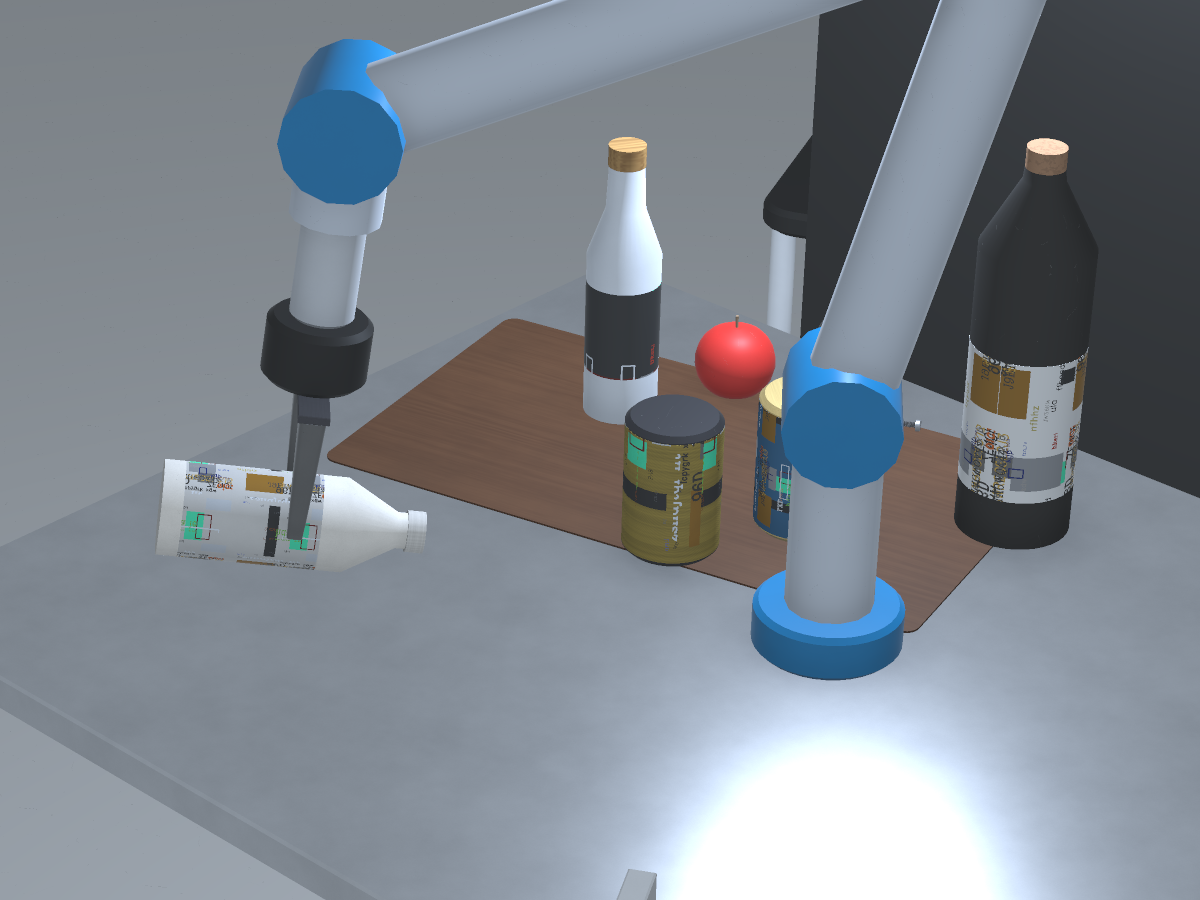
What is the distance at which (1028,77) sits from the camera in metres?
2.89

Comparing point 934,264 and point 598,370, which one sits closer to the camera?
point 934,264

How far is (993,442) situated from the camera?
2425 millimetres

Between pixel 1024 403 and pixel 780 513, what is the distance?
201mm

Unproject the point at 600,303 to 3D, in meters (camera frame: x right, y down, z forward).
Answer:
(0.000, -0.116, 2.576)

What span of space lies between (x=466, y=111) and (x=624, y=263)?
0.44 m

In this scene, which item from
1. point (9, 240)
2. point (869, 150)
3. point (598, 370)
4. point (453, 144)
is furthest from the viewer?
point (453, 144)

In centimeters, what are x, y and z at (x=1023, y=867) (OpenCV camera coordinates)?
(27.4, 27.0, 210.6)

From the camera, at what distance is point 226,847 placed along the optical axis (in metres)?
3.33

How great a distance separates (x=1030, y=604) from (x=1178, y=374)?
0.56 metres

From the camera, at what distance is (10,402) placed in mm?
4158

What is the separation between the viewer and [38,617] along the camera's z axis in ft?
7.70

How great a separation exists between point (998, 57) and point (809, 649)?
1.475ft

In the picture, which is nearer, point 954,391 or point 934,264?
point 934,264

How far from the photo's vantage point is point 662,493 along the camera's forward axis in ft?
7.85

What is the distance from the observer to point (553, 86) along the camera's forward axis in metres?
2.12

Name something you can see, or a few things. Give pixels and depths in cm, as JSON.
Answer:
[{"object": "bottle", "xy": [1027, 360], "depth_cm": 238.5}]

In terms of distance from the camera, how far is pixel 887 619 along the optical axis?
2301 mm
